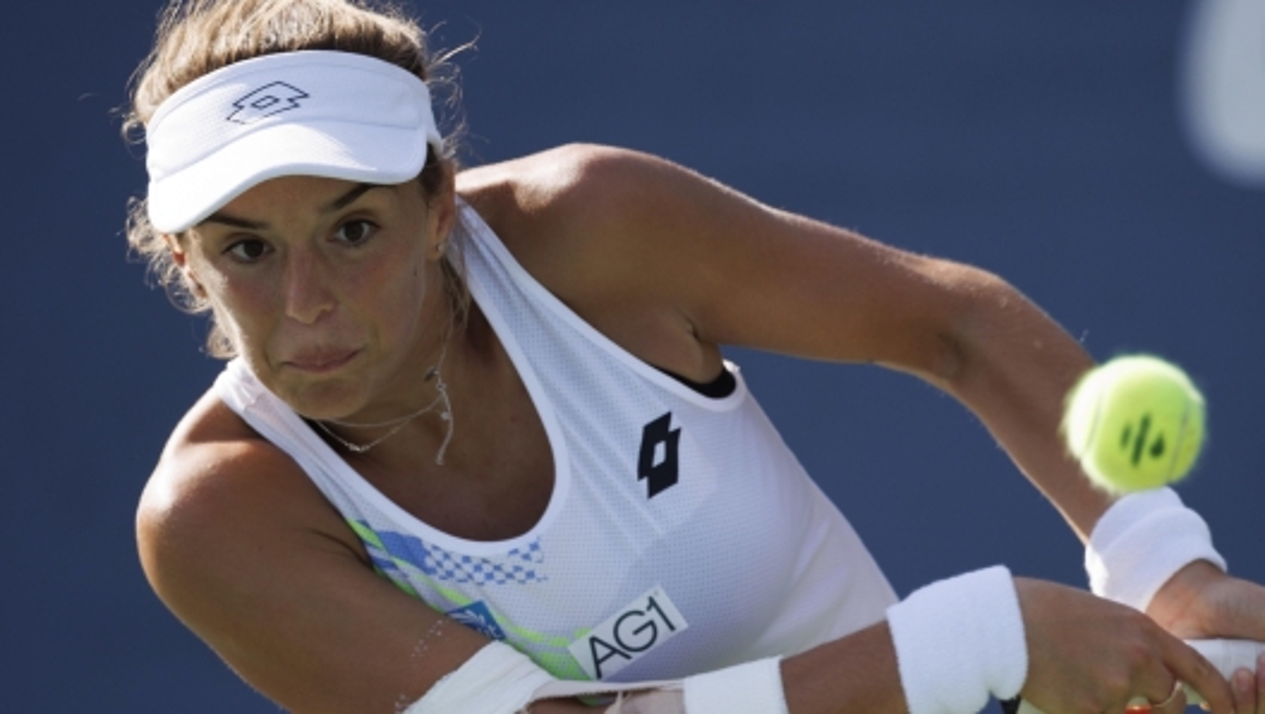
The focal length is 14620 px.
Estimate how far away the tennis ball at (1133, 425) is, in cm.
811.5
